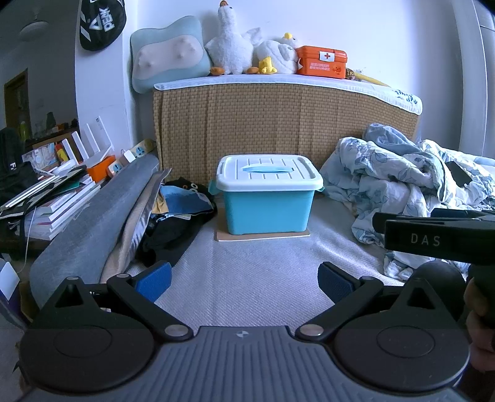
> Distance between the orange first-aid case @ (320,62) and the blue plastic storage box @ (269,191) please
Around 582 mm, point to point.
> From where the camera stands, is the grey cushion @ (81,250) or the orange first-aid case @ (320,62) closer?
The grey cushion is closer to the camera.
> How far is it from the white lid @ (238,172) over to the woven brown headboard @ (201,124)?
About 303 mm.
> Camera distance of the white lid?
Looks like 573 mm.
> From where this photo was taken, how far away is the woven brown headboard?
It's roughly 760 mm from the lens.
